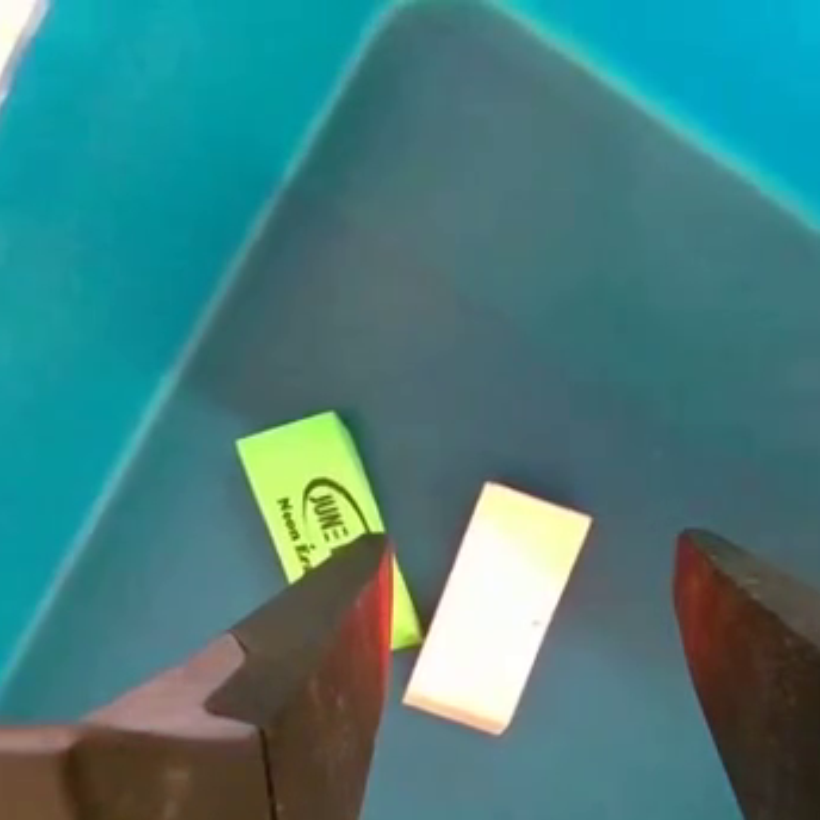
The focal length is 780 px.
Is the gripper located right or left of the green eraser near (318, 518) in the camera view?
right
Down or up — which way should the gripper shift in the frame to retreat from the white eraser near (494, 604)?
up
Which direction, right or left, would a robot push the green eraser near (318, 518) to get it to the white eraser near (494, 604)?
right
